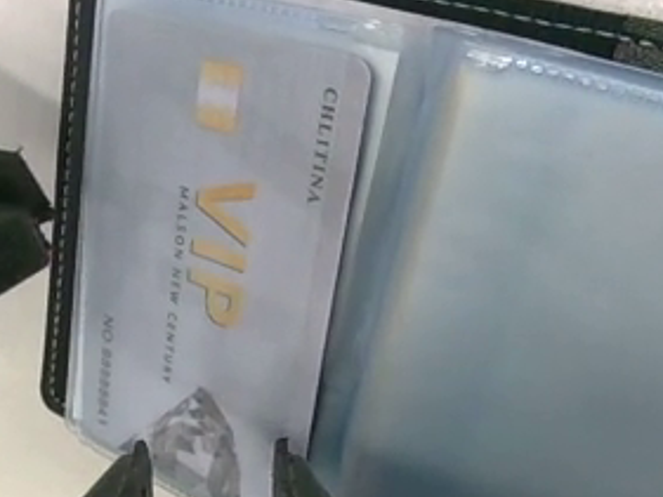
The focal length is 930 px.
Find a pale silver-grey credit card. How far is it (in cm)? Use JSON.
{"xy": [225, 130], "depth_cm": 15.8}
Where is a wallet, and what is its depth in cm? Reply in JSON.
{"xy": [607, 302], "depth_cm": 12.4}
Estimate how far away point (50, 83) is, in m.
0.19
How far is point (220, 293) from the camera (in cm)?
16.6
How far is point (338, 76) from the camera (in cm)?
14.3
